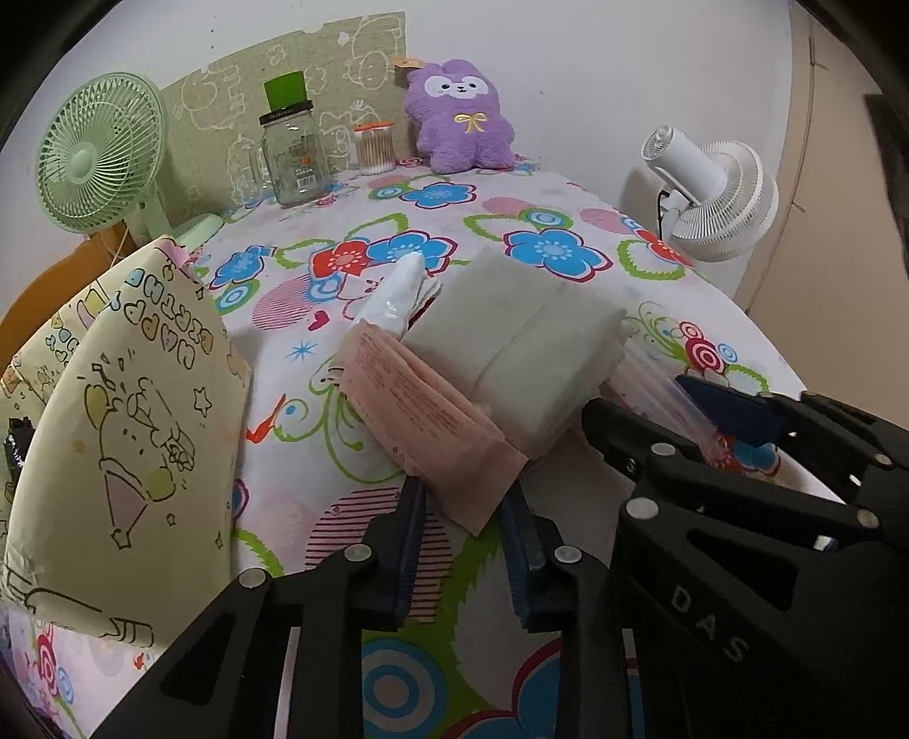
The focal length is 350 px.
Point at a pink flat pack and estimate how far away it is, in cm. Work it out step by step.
Location: (432, 421)
Edges: (389, 455), (458, 391)
Apparent span = √((458 − 389)² + (455 − 391)²) = 94 px
Actual span ≈ 3.5 cm
Distance from the camera = focal length × actual span ÷ apparent span = 350 × 3.5 ÷ 94 = 13.0 cm
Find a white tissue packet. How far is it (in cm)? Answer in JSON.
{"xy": [392, 296], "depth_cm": 18.1}
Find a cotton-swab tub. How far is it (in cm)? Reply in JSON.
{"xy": [375, 148], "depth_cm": 40.0}
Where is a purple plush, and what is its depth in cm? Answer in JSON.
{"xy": [463, 117], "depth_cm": 35.4}
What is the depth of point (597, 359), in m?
0.12
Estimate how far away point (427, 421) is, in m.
0.12
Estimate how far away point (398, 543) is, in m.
0.09
